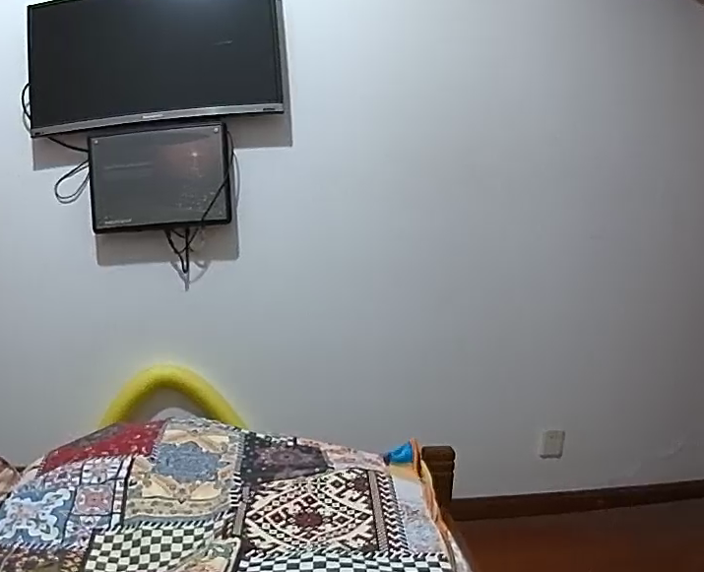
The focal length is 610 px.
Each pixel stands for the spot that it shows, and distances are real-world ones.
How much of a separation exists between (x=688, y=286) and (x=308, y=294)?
139.3cm

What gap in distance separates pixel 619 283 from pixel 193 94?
1.459 meters

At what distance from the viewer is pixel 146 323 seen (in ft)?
5.605

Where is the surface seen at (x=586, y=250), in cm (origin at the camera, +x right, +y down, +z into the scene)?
(77.7, -15.1, 191.8)

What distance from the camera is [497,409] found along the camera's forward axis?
6.314 ft

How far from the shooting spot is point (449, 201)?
1.827 meters

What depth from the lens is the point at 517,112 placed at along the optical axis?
1.840 meters

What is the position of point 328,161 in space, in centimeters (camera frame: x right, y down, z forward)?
(-5.7, -36.3, 175.8)

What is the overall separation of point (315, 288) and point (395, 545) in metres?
1.155

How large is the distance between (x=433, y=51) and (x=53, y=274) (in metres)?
1.330

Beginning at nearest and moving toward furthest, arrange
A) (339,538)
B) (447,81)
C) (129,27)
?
(339,538) → (129,27) → (447,81)

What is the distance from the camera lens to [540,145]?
1862 millimetres

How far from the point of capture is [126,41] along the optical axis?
1.570 metres

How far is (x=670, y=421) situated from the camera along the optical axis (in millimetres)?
2057

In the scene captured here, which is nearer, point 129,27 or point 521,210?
point 129,27

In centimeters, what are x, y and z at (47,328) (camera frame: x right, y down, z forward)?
(-90.0, 9.9, 165.5)

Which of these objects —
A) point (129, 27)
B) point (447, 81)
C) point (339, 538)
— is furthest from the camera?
point (447, 81)

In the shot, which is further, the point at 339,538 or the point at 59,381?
the point at 59,381

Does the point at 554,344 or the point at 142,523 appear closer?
the point at 142,523

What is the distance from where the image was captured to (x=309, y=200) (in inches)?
69.23

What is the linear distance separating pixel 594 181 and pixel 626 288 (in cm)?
37.2

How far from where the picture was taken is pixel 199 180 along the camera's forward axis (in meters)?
1.632

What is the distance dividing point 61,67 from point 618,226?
1.787 metres
